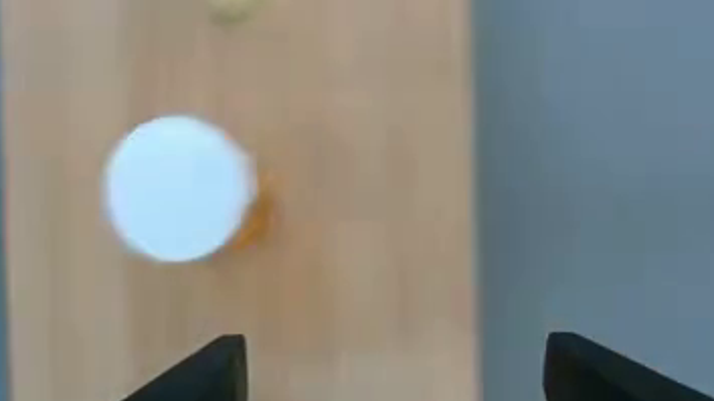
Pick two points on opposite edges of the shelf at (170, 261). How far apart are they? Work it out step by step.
Physical span ≈ 19.2 cm
Edge pixels: (6, 265), (473, 255)
Span in pixels = sqrt((473 - 6)^2 + (265 - 255)^2) = 467 px
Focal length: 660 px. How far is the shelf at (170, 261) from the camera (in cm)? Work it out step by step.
Distance = focal length * physical span / span in pixels = 660 * 19.2 / 467 = 27.1 cm
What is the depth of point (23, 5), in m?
0.268
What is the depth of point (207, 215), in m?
0.203
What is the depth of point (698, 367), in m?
0.306
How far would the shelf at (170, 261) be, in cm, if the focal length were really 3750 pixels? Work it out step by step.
Distance = focal length * physical span / span in pixels = 3750 * 19.2 / 467 = 154.2 cm
